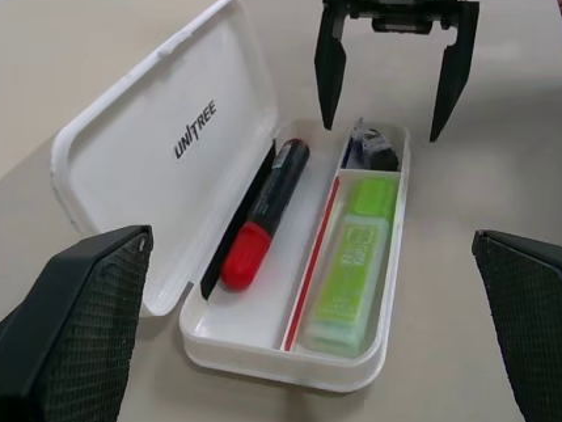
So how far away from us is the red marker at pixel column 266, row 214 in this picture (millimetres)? about 280 millimetres
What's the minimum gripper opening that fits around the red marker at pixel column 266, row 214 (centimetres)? about 1.7 centimetres
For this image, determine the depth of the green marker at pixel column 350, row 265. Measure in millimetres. about 253 millimetres
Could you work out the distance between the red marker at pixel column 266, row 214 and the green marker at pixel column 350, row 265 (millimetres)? about 55 millimetres
